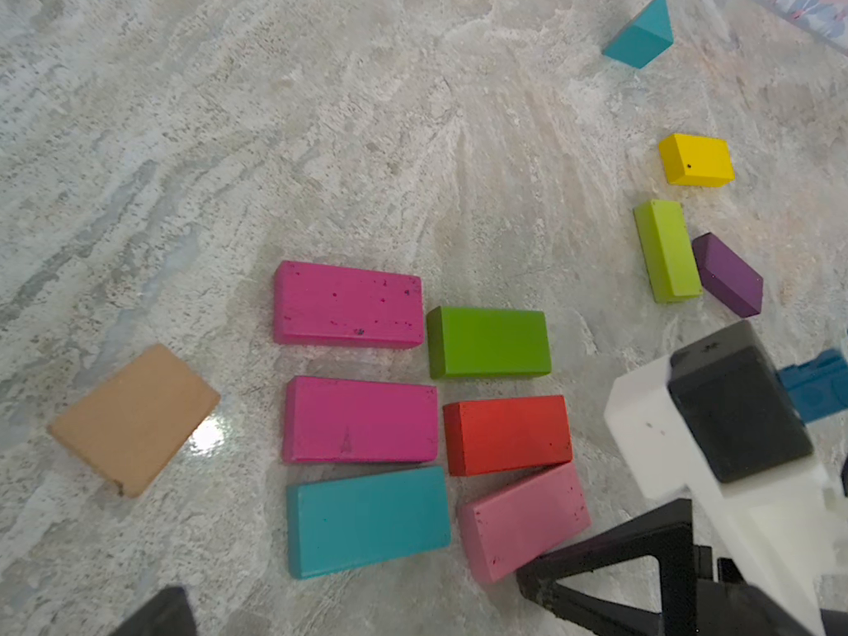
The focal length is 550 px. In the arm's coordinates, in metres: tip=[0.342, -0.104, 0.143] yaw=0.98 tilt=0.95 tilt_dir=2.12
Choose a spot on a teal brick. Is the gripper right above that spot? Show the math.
Teal brick: pixel (361, 520)
Spot straight below the gripper: (287, 562)
Gap right in the picture ≈ 0.024 m
Gap up in the picture ≈ 0.013 m
Picture right, in the arm's axes = (cos(yaw), sin(yaw)) = (cos(0.98), sin(0.98)) = (0.557, 0.830)
Picture up, in the arm's axes = (-sin(yaw), cos(yaw)) = (-0.830, 0.557)
Move = gap right × picture right + gap up × picture up = 0.024 × (0.557, 0.830) + 0.013 × (-0.830, 0.557) = (0.003, 0.027) m
Goal = tip + move = (0.342, -0.104) + (0.003, 0.027) = (0.345, -0.077) m
Length of the move = √(0.003² + 0.027²) = 0.027 m
Lined up (within 0.02 m)? 0.027 ≥ 0.02, so no
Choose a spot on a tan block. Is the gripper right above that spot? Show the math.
Tan block: pixel (130, 423)
Spot straight below the gripper: (287, 562)
Gap right in the picture ≈ -0.055 m
Gap up in the picture ≈ 0.038 m
Picture right, in the arm's axes = (cos(yaw), sin(yaw)) = (cos(0.98), sin(0.98)) = (0.557, 0.830)
Picture up, in the arm's axes = (-sin(yaw), cos(yaw)) = (-0.830, 0.557)
Move = gap right × picture right + gap up × picture up = -0.055 × (0.557, 0.830) + 0.038 × (-0.830, 0.557) = (-0.062, -0.024) m
Goal = tip + move = (0.342, -0.104) + (-0.062, -0.024) = (0.280, -0.128) m
Length of the move = √((-0.062)² + (-0.024)²) = 0.066 m
Lined up (within 0.02 m)? 0.066 ≥ 0.02, so no
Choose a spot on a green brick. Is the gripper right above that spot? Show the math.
Green brick: pixel (482, 341)
Spot straight below the gripper: (287, 562)
Gap right in the picture ≈ 0.077 m
Gap up in the picture ≈ 0.083 m
Picture right, in the arm's axes = (cos(yaw), sin(yaw)) = (cos(0.98), sin(0.98)) = (0.557, 0.830)
Picture up, in the arm's axes = (-sin(yaw), cos(yaw)) = (-0.830, 0.557)
Move = gap right × picture right + gap up × picture up = 0.077 × (0.557, 0.830) + 0.083 × (-0.830, 0.557) = (-0.026, 0.110) m
Goal = tip + move = (0.342, -0.104) + (-0.026, 0.110) = (0.316, 0.006) m
Length of the move = √((-0.026)² + 0.110²) = 0.113 m
Lined up (within 0.02 m)? 0.113 ≥ 0.02, so no
